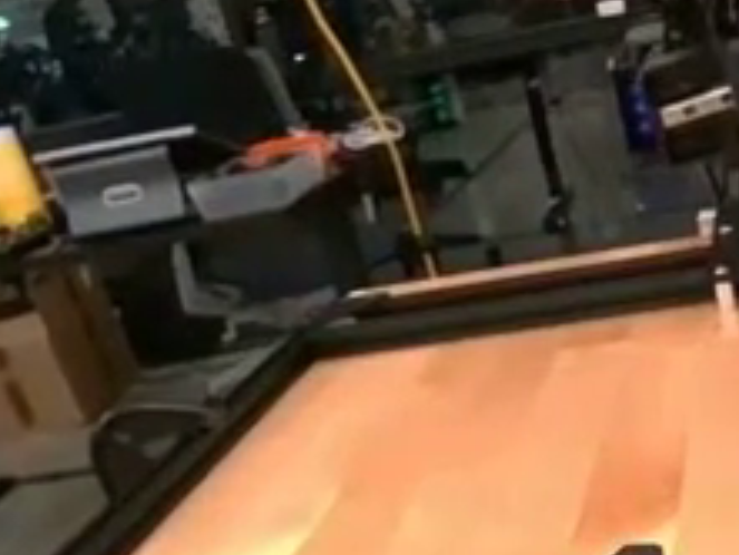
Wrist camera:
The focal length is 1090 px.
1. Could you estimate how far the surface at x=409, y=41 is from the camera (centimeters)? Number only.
367
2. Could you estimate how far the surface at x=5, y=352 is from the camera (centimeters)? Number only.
398
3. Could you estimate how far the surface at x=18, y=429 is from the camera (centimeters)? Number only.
406
